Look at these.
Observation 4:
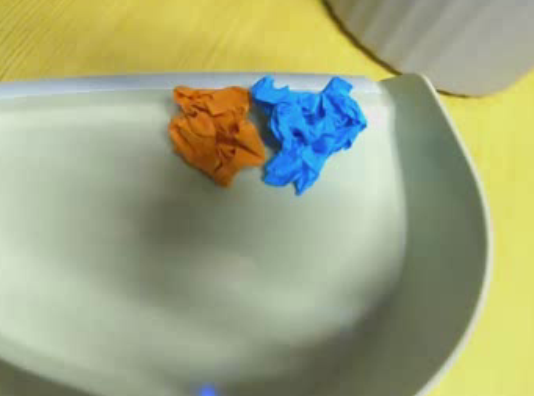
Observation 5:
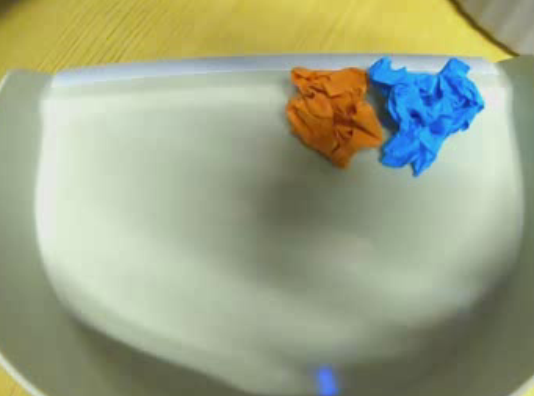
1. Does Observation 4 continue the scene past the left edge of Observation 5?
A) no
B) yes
A)
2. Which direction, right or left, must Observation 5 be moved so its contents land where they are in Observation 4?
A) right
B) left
B)
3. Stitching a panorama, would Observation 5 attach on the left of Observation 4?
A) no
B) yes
B)
